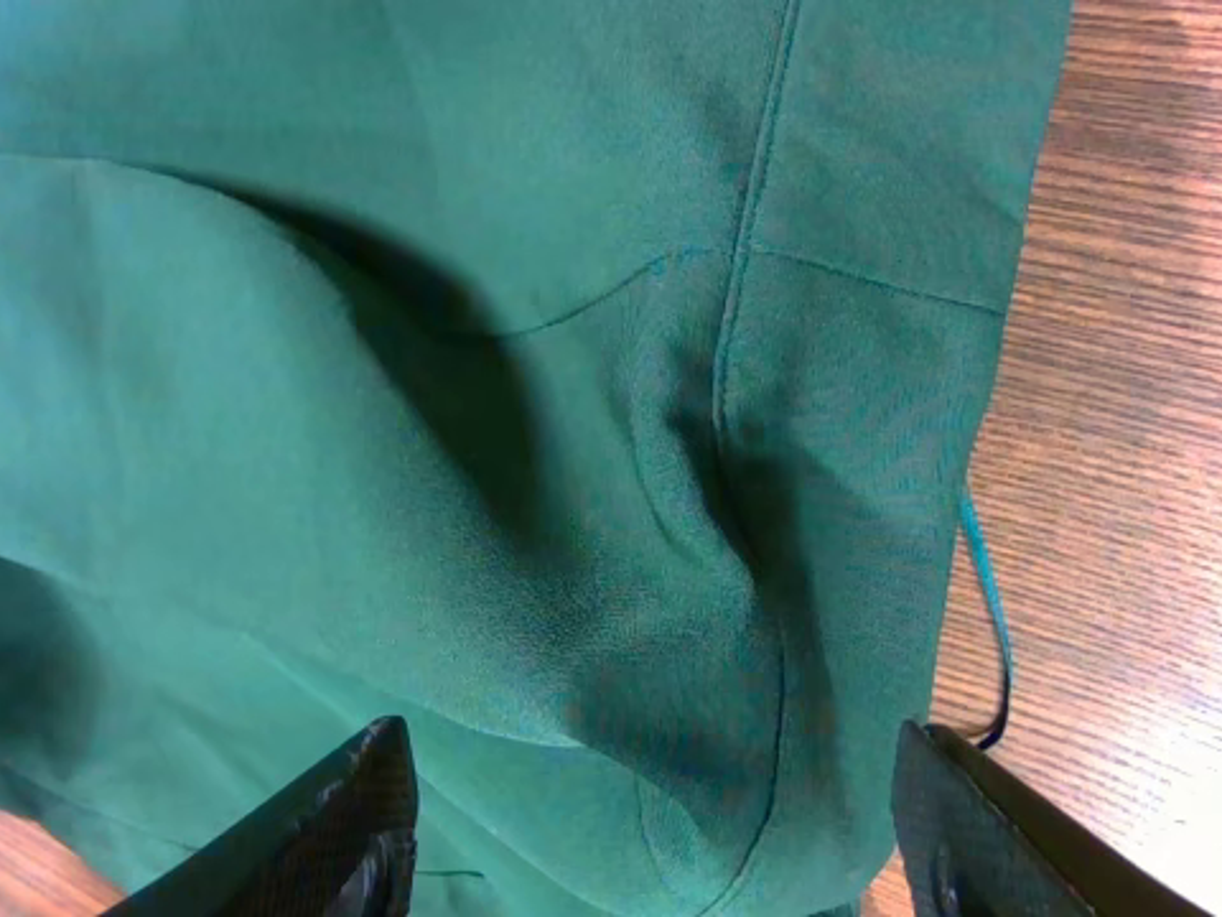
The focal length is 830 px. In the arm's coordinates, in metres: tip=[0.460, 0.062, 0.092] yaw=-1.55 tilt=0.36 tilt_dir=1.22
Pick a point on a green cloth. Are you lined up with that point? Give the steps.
Green cloth: pixel (436, 319)
Going straight down, the gripper lands at: (809, 516)
Offset right in the picture ~ -0.095 m
Offset up in the picture ~ 0.034 m
Picture right, in the arm's axes = (cos(yaw), sin(yaw)) = (cos(-1.55), sin(-1.55)) = (0.021, -1.000)
Picture up, in the arm's axes = (-sin(yaw), cos(yaw)) = (1.000, 0.021)
Move = offset right * picture right + offset up * picture up = -0.095 * (0.021, -1.000) + 0.034 * (1.000, 0.021) = (0.032, 0.096) m
Target = tip + move = (0.460, 0.062) + (0.032, 0.096) = (0.492, 0.158) m
Length of the move = sqrt(0.032**2 + 0.096**2) = 0.101 m
Lined up (within 0.02 m)? 0.101 >= 0.02, so no
